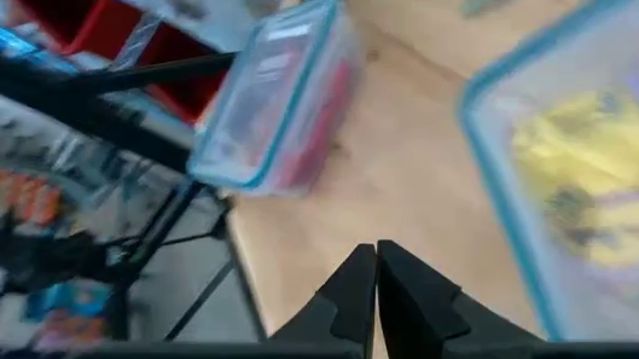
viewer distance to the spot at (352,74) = 0.447 m
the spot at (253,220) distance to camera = 0.494 m
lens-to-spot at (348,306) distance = 0.066 m
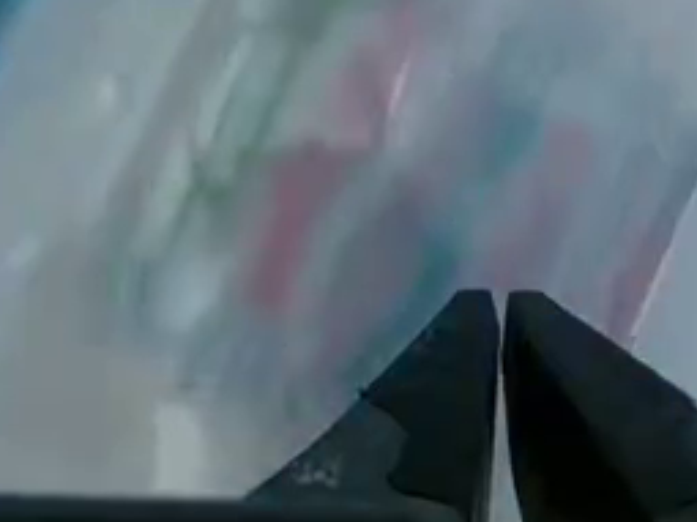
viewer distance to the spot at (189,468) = 0.220 m
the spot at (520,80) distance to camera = 0.221 m
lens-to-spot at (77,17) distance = 0.213 m
